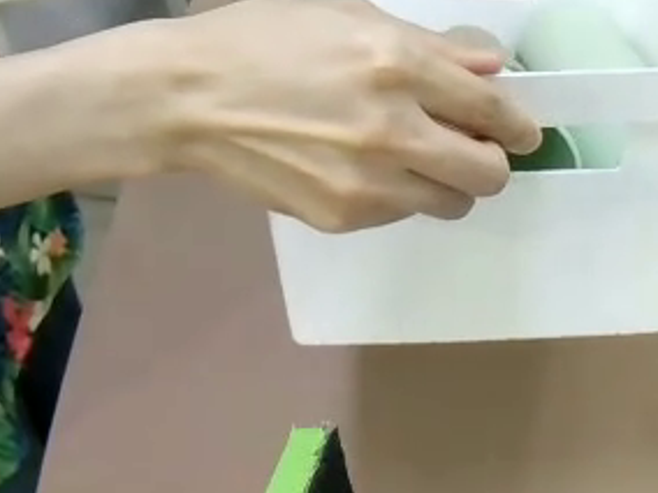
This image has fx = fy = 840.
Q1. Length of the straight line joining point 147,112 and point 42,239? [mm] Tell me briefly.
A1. Around 516 mm.

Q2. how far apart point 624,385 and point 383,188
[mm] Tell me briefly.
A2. Straight line: 370 mm.

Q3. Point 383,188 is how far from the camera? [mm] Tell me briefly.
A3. Approximately 281 mm.

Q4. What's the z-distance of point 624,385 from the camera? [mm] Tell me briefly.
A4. Point 624,385 sits about 574 mm away.

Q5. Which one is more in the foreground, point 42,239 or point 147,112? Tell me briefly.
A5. Closer: point 147,112

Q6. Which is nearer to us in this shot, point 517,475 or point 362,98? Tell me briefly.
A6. The closer one is point 362,98.

